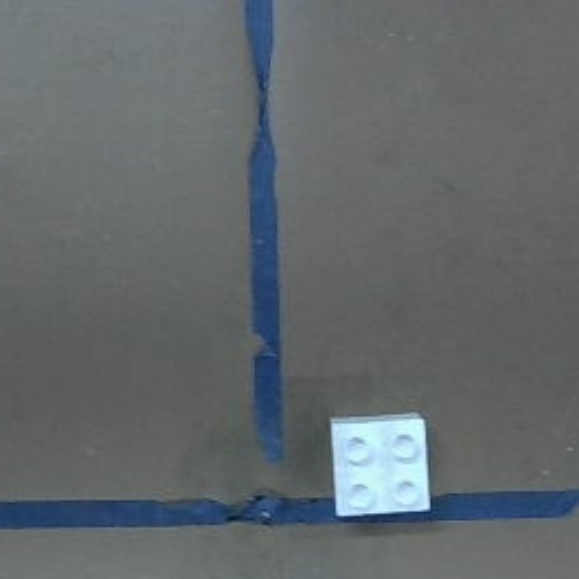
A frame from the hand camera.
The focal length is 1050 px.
A gripper closing on the block @ 377,451 needs an opening of about 3.1 cm.
The block @ 377,451 lies at roughly 35.5 cm from the camera.
